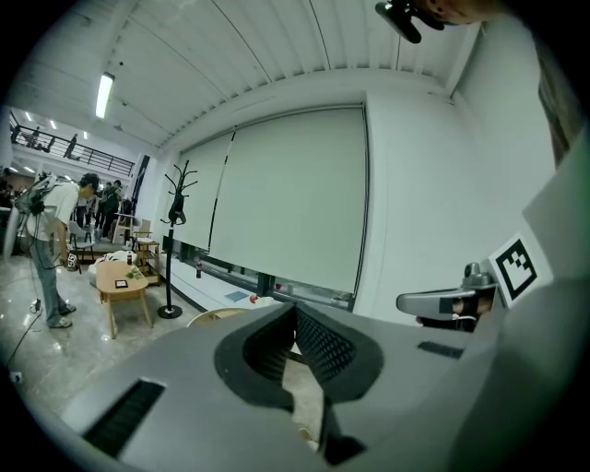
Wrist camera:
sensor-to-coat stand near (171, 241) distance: 1.20 metres
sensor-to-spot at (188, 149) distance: 2.14 metres
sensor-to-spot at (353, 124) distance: 1.14 metres
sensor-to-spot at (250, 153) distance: 1.53 metres
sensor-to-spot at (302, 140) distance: 1.31 metres
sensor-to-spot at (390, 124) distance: 0.85 metres
